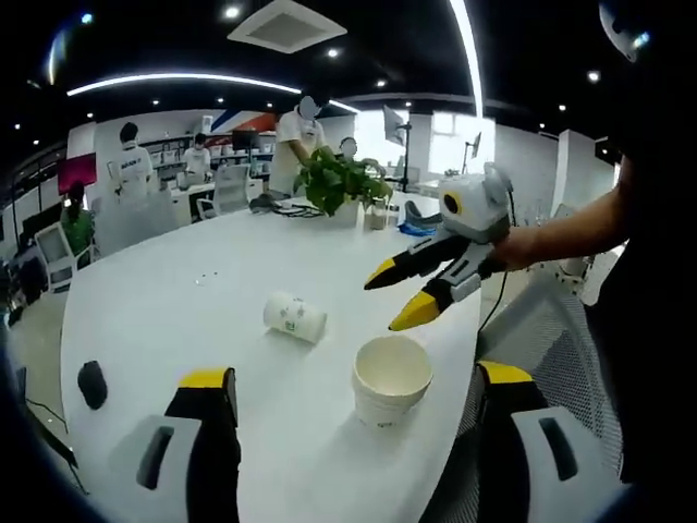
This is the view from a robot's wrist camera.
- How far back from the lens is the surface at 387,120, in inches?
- approximately 74.6 inches
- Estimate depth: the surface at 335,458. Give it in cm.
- approximately 18.0 centimetres
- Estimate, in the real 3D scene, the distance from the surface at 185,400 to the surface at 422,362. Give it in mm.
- approximately 194 millimetres
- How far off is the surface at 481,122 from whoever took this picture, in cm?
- approximately 414.7 centimetres
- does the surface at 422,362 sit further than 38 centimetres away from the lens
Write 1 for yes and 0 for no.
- 0
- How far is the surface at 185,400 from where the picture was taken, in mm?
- approximately 57 millimetres
